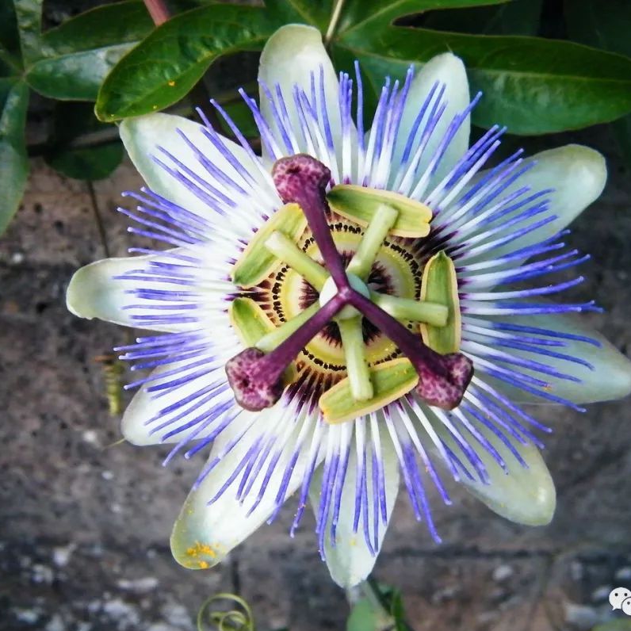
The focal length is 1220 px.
What's the actual width across the flower center seen at [337, 303], in mm?
Approximately 36 millimeters.
Give your best guess for how wide the yellow inner ring seen at [299, 289] is. I need it in mm.
Just about 22 millimeters.
Depth estimate for the flower center seen at [337, 303], please. I need it in mm.
Close to 157 millimeters.
